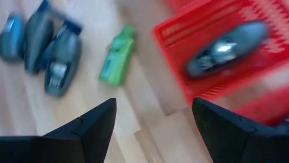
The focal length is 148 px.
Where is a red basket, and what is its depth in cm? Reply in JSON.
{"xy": [181, 31], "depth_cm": 21.7}
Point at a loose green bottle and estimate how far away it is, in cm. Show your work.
Pixel: (117, 63)
Opposite edges: (109, 83), (130, 25)
Span in the image = √((130 - 109)² + (83 - 25)²) = 62 px
True span ≈ 10.0 cm
Distance = focal length × true span / span in the image = 148 × 10.0 / 62 = 23.9 cm
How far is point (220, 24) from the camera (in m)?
0.23
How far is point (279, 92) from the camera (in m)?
0.20
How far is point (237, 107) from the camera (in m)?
0.21
